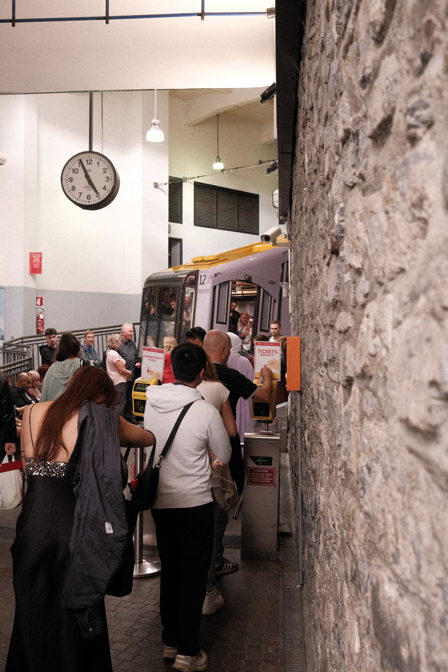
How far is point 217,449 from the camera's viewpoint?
3.31 meters

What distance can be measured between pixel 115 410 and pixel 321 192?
4.50ft

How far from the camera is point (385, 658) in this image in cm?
101

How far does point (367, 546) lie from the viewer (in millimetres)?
1172

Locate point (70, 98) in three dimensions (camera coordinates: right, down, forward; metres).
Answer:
(-3.91, -6.07, 15.07)

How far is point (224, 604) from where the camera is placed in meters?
4.13

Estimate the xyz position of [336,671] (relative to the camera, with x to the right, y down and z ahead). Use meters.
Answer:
(0.32, 0.95, 1.70)

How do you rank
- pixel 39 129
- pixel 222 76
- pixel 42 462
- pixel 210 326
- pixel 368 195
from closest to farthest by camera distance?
pixel 368 195, pixel 42 462, pixel 222 76, pixel 210 326, pixel 39 129

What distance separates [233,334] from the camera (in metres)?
6.75

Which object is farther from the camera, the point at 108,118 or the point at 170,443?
the point at 108,118

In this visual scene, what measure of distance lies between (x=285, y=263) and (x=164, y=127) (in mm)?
7411

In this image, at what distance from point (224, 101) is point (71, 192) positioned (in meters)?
7.86

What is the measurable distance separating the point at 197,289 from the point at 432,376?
35.1ft

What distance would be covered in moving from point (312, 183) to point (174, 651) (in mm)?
2670

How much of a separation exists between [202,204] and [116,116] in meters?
3.97

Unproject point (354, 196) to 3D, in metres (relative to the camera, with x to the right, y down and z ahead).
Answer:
(0.29, -0.31, 1.31)

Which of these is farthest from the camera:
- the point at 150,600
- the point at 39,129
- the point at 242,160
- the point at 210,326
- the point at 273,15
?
the point at 242,160

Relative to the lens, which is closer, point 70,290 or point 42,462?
point 42,462

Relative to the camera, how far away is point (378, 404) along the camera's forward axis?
106 centimetres

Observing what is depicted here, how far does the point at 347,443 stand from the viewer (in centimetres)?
145

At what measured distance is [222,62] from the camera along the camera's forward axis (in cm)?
619

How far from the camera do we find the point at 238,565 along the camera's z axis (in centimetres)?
480

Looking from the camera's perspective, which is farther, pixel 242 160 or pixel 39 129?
pixel 242 160
